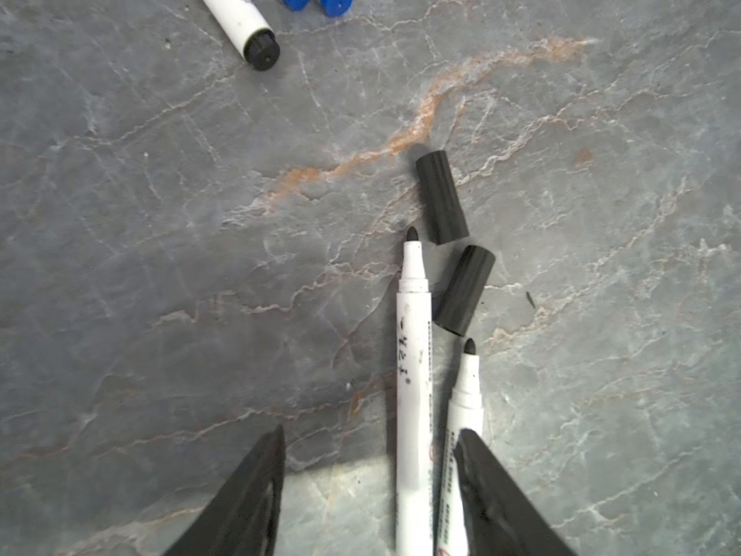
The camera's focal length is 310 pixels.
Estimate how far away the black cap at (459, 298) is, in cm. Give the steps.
Physical span ≈ 3.4 cm
Endpoints: (447, 329), (481, 247)
Span in the image = √((481 - 447)² + (329 - 247)²) = 89 px
Depth = focal length × physical span / span in the image = 310 × 3.4 / 89 = 11.8 cm
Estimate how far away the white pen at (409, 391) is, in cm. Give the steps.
Physical span ≈ 1.3 cm
Endpoints: (397, 391), (431, 391)
Span in the image = 431 - 397 = 34 px
Depth = focal length × physical span / span in the image = 310 × 1.3 / 34 = 11.9 cm
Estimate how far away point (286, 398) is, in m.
0.122
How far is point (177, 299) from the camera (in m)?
0.116
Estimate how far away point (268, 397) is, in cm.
12.1
